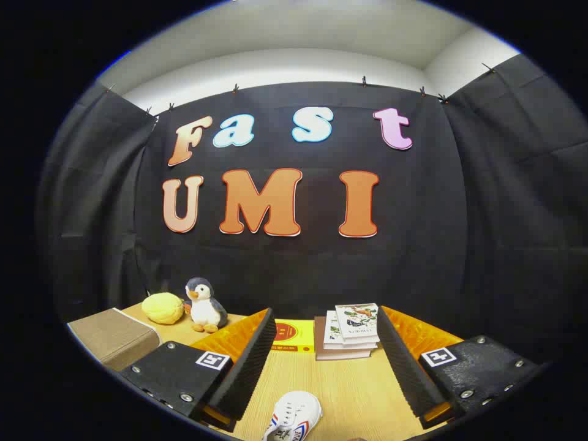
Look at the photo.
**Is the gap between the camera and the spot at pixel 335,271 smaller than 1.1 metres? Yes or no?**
yes

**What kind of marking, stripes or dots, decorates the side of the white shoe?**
Stripes

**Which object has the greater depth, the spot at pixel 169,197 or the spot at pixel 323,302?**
spot at pixel 169,197

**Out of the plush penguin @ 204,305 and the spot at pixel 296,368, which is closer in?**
spot at pixel 296,368

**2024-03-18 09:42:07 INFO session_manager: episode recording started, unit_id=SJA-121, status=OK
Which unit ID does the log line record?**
The log line records the unit ID SJA-121.

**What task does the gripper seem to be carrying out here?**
Reaching for a white shoe

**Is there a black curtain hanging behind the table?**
Yes, a black curtain hangs there.

